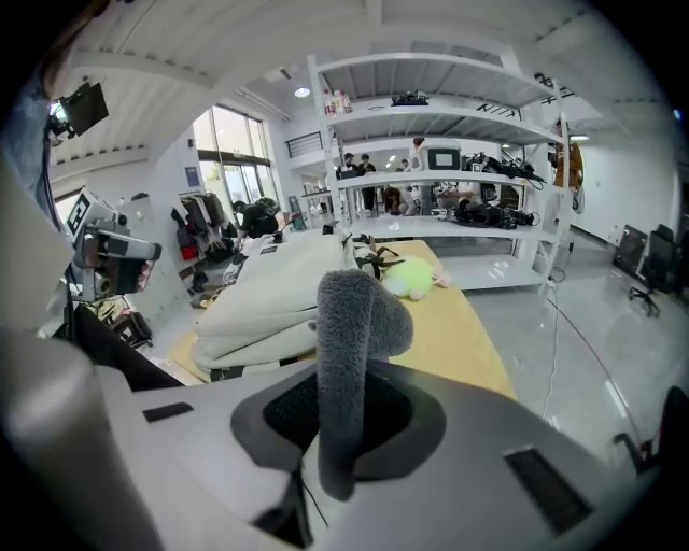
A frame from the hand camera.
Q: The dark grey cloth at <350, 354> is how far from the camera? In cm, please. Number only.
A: 6.9
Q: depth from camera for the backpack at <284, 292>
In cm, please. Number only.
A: 21.5
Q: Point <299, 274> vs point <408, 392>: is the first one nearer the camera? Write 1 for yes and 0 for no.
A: 0
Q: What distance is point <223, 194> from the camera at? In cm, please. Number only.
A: 352.9
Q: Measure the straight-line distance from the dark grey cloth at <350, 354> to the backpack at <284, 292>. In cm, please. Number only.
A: 16.9
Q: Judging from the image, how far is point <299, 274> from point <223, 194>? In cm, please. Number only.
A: 511.3
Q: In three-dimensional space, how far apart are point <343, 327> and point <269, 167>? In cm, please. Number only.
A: 721.9
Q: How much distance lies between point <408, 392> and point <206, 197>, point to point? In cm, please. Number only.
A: 407.7
